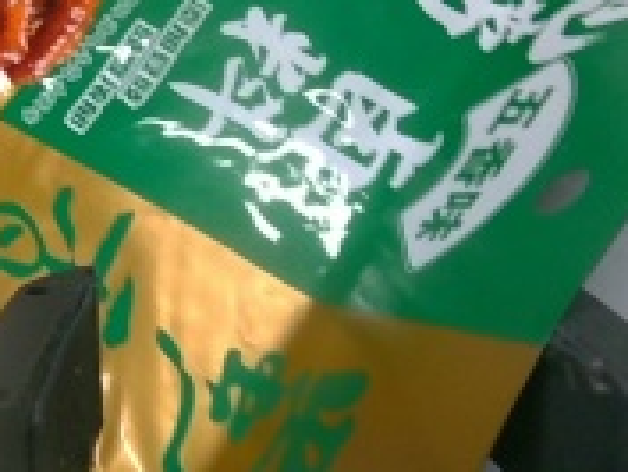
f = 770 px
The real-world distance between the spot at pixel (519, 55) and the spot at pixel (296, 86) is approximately 3.9cm.
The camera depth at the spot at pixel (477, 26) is 14.4cm.
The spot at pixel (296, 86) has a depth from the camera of 14.3cm.
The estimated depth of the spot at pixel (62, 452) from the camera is 8.0cm.
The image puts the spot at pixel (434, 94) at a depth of 14.0cm.
